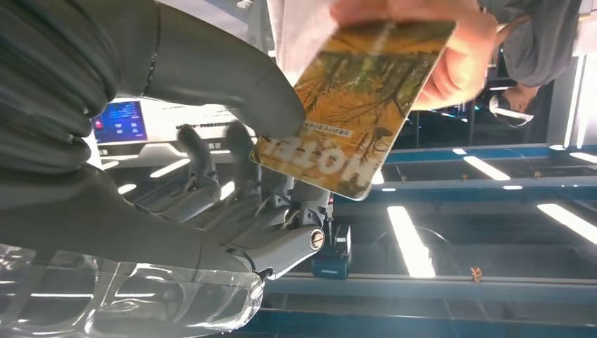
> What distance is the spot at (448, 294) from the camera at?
Around 2.19 meters
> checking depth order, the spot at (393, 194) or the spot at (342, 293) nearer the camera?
The spot at (342, 293)
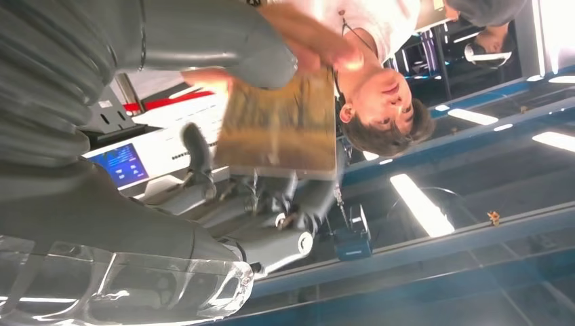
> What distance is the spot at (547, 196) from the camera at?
Around 2.58 meters
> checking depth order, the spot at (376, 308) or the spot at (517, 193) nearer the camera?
The spot at (376, 308)
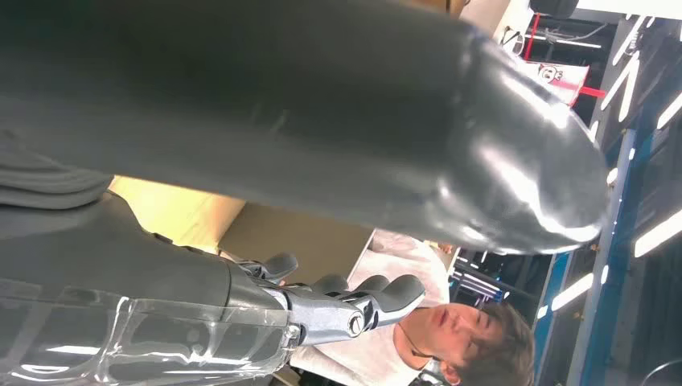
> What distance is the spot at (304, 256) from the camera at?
Around 0.43 meters
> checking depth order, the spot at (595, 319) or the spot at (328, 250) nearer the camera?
The spot at (328, 250)
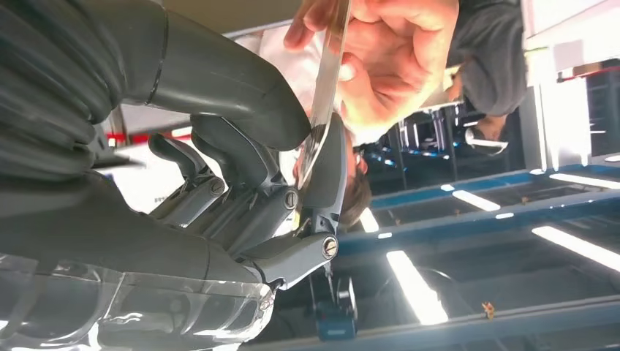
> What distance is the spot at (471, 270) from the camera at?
Around 3.21 meters
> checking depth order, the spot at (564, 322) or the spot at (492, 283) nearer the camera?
The spot at (564, 322)
